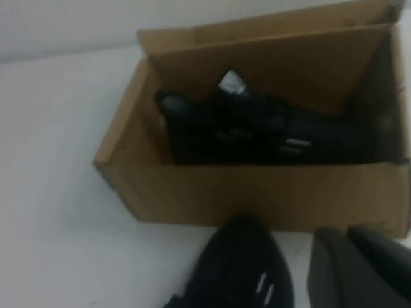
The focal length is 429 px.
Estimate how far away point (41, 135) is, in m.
0.79
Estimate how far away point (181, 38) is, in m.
0.70
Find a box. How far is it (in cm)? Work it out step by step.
Location: (253, 193)
Edge pixels: (113, 119), (405, 119)
Size in pixels = 405 − 113 = 292 px
Physical size ≈ 32.0 cm
Distance from the camera = focal length × physical size ÷ size in pixels = 429 × 32.0 ÷ 292 = 47.0 cm
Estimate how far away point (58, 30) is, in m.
0.92
